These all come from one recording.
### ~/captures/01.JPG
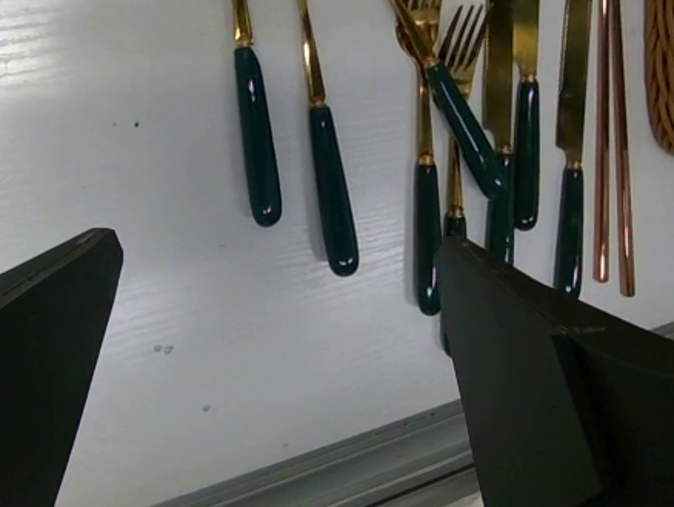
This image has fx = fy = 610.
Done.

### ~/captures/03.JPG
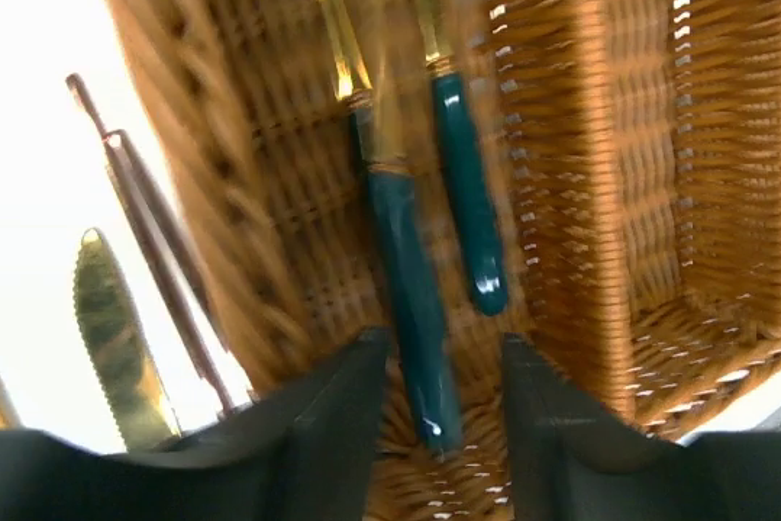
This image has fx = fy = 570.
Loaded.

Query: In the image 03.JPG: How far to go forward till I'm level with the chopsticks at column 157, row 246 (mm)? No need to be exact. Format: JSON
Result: {"value_mm": 24}
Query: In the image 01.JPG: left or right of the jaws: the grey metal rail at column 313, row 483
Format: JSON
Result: {"value": "right"}
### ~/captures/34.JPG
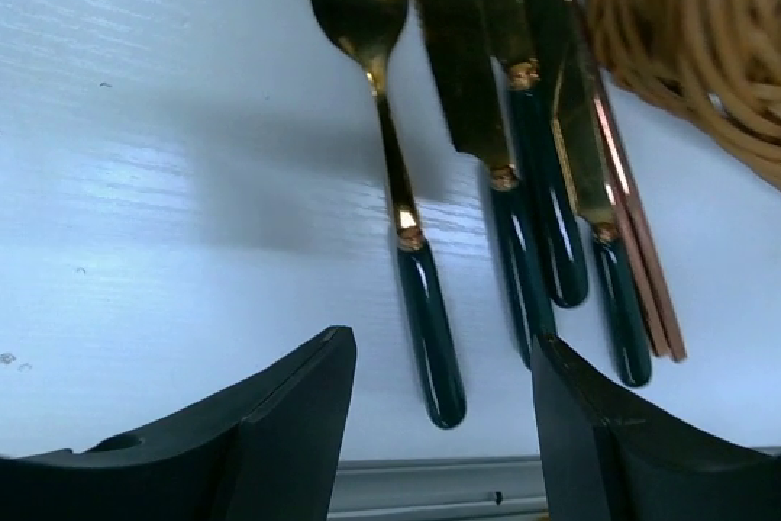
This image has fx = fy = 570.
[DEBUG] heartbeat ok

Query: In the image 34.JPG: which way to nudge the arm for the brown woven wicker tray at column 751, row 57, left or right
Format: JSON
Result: {"value": "right"}
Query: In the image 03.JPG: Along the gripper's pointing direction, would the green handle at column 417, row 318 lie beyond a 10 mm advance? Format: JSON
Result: {"value": true}
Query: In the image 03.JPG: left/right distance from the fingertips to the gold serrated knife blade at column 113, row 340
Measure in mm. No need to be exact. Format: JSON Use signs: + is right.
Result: {"right_mm": -91}
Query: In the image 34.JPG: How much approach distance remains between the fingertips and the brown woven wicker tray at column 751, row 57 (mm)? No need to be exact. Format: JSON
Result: {"value_mm": 17}
